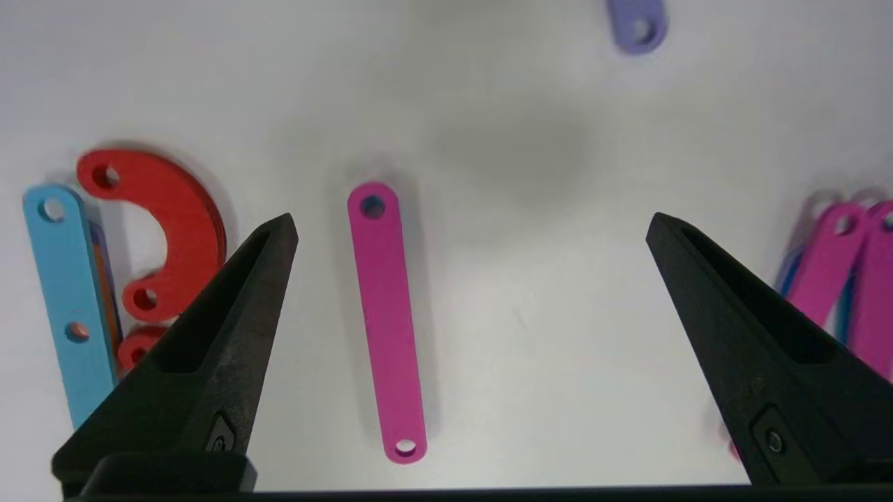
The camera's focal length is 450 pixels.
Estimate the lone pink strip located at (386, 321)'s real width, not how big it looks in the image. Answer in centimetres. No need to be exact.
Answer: 2
